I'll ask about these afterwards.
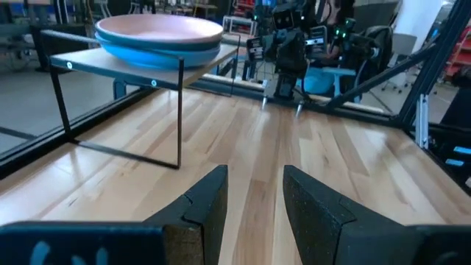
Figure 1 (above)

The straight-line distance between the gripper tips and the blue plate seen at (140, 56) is 28.0 cm.
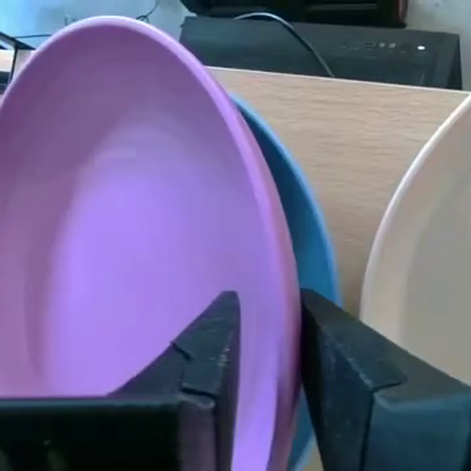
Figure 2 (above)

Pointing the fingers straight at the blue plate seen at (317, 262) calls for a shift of 1.8 cm right and 0.1 cm up.
